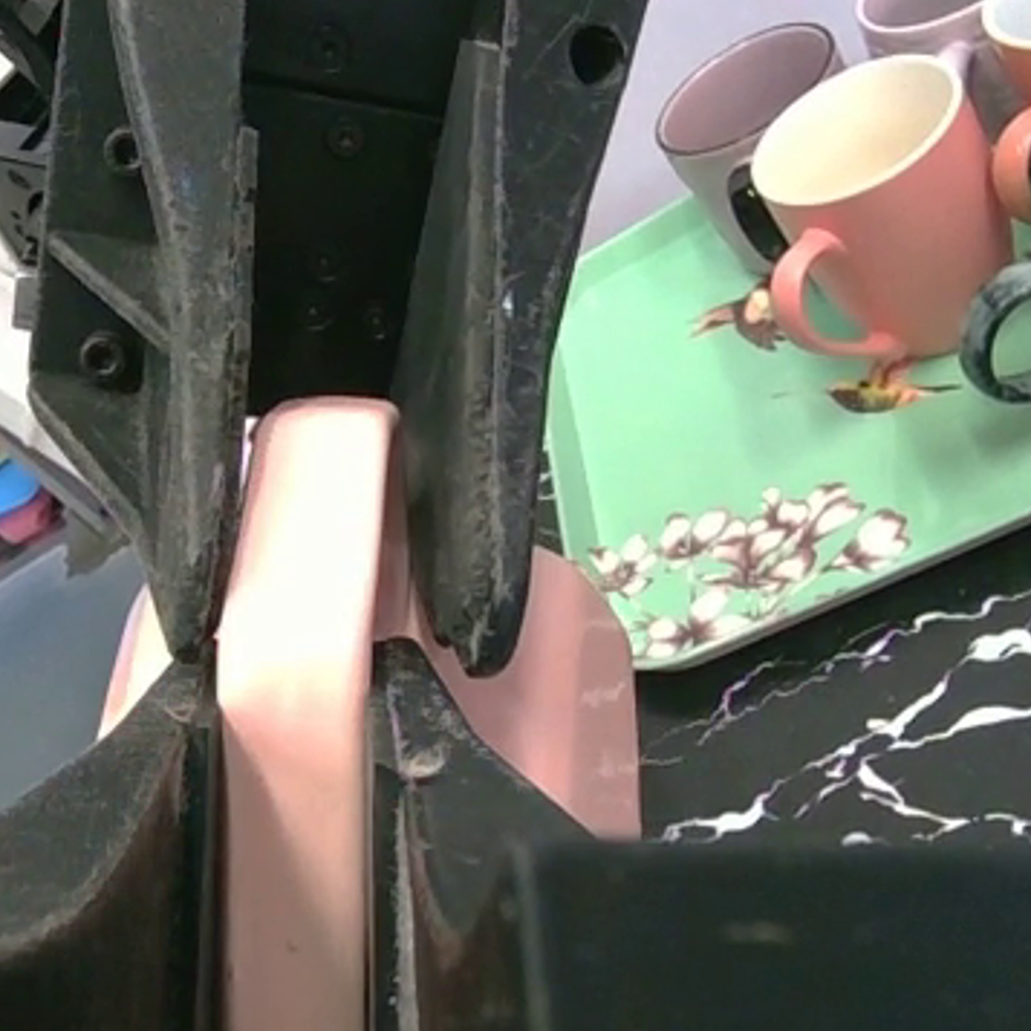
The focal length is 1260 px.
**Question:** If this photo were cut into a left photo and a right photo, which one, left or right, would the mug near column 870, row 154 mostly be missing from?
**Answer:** Left

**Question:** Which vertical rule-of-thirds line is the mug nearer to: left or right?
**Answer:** Right

